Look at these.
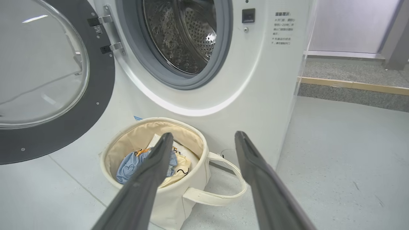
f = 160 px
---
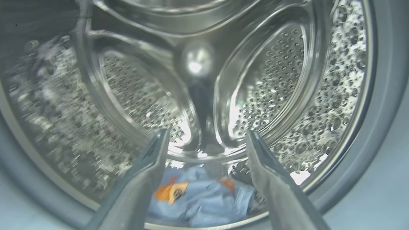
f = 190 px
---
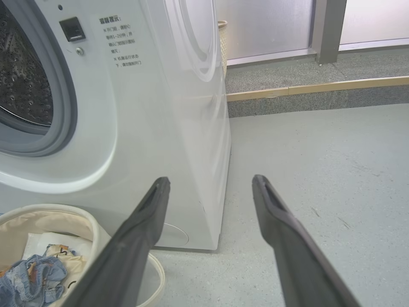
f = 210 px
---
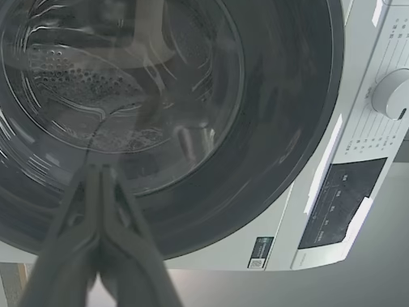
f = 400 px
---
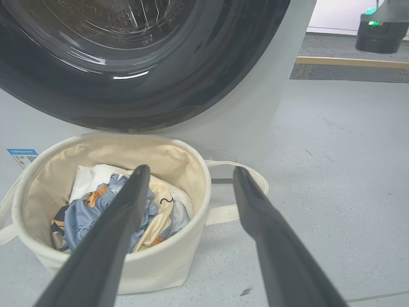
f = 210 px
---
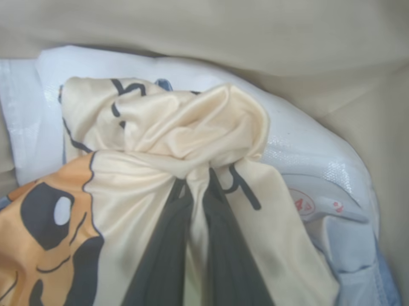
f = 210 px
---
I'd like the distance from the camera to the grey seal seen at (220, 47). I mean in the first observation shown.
~32 centimeters.
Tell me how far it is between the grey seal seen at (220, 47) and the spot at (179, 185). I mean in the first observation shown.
~29 centimeters.
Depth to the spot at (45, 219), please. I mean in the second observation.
~18 centimeters.
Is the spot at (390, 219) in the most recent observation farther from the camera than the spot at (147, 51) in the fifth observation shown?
No.
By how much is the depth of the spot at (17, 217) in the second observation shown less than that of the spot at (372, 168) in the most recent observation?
7 centimeters.
